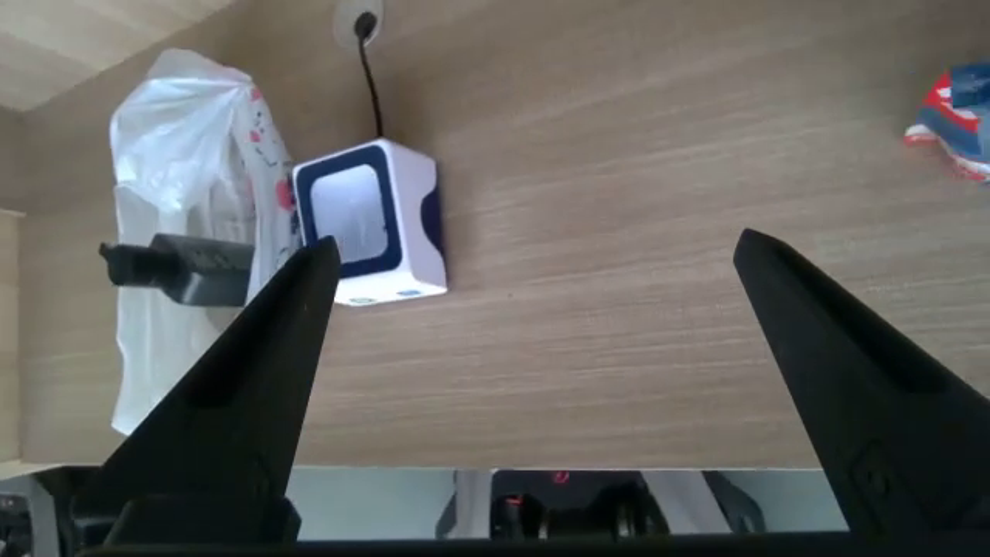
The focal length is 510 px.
How wide should I open the fingers to get around the bottle?
A: 3 cm B: 5 cm
B
